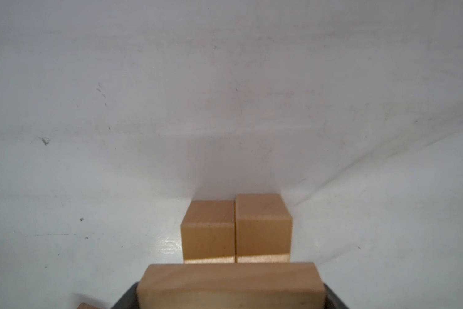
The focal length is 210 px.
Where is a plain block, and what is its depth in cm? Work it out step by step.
Location: (242, 298)
Opposite edges: (139, 300), (324, 298)
Size in the image = sqrt((324 - 139)**2 + (300 - 298)**2) = 185 px
Physical size ~ 7.4 cm
Distance = focal length * physical size / size in the image = 210 * 7.4 / 185 = 8.4 cm
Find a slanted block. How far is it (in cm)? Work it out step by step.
Location: (263, 217)
Opposite edges: (236, 228), (292, 227)
Size in the image = sqrt((292 - 236)**2 + (228 - 227)**2) = 56 px
Physical size ~ 2.9 cm
Distance = focal length * physical size / size in the image = 210 * 2.9 / 56 = 10.9 cm
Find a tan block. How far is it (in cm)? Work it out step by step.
Location: (207, 227)
Opposite edges: (181, 231), (234, 231)
Size in the image = 234 - 181 = 53 px
Physical size ~ 2.9 cm
Distance = focal length * physical size / size in the image = 210 * 2.9 / 53 = 11.5 cm
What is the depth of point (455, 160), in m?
0.124
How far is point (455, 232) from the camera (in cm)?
13.8
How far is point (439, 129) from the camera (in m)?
0.120
